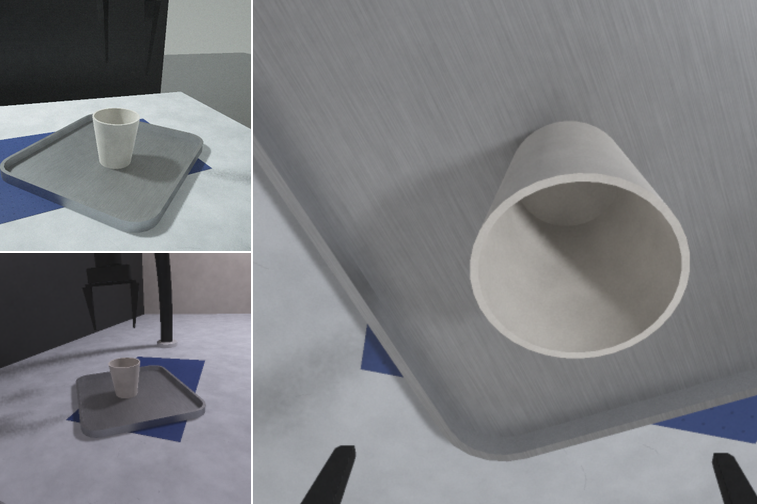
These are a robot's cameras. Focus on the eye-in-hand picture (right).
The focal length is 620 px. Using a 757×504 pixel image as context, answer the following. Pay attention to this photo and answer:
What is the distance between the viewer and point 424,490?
0.43m

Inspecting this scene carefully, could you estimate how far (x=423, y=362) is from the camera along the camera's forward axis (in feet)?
1.20

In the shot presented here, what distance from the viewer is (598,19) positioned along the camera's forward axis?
0.26m

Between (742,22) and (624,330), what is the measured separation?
14.0cm

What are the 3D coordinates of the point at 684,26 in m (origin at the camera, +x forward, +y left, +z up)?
(0.263, -0.076, 0.096)

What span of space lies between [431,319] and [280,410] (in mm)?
126

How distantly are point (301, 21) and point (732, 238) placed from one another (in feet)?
0.75

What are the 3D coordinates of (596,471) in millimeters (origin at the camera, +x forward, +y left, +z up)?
(414, -61, -147)

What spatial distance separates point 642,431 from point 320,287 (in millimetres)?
217

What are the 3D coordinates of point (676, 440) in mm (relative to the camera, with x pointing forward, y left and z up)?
(396, -110, -121)

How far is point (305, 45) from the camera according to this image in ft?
0.90

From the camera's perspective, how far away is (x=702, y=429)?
390 mm

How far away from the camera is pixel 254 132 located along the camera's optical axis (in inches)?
11.10

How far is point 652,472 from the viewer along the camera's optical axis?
1.353 feet

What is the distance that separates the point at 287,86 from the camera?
0.28m

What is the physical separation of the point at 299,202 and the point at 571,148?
0.452 ft

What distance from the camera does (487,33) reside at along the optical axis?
0.879 ft
